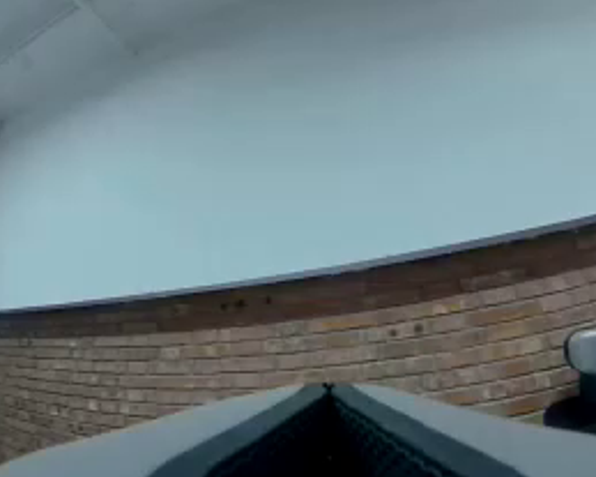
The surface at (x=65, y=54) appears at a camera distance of 219.7 cm.
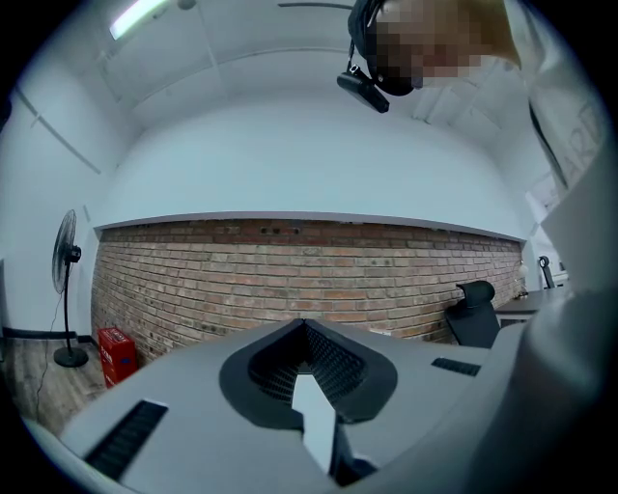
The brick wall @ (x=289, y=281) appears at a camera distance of 79.1 cm.
